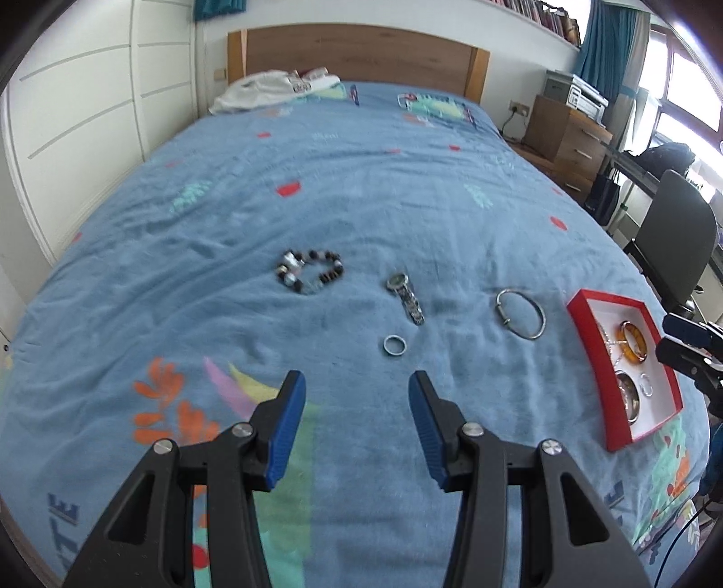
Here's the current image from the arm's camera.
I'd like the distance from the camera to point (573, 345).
I'd estimate 25 cm.
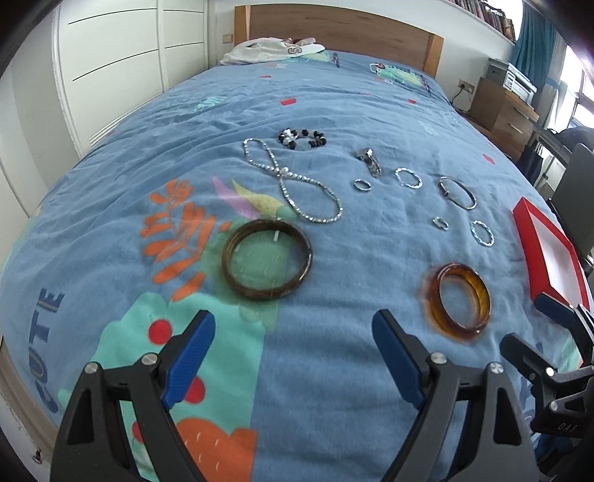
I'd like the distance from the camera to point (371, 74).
I'd estimate 91 cm.
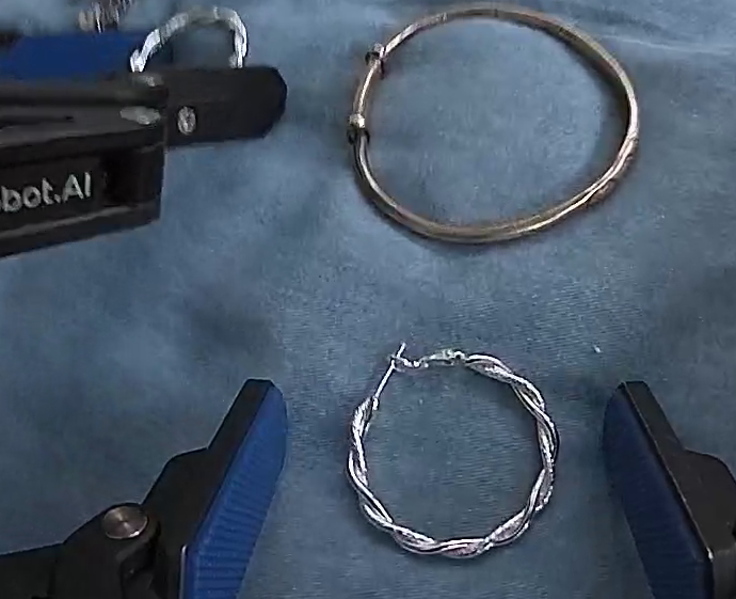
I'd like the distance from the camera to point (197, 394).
I'd estimate 13 cm.
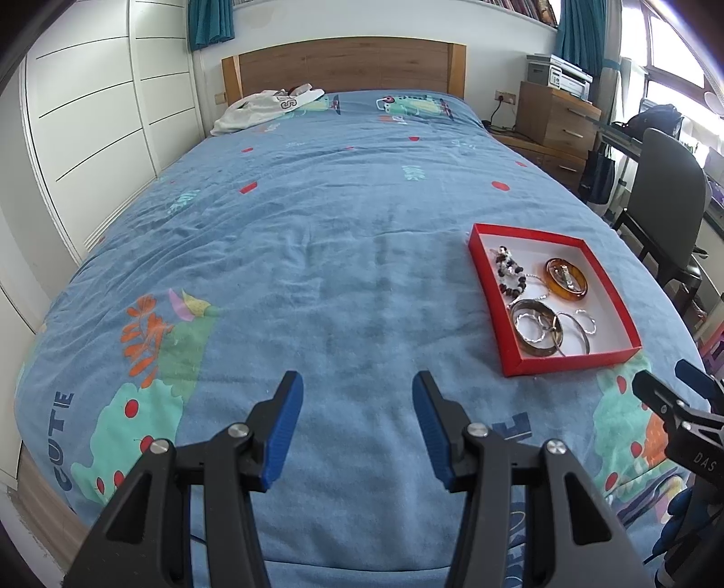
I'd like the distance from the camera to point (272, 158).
I'd estimate 63 cm.
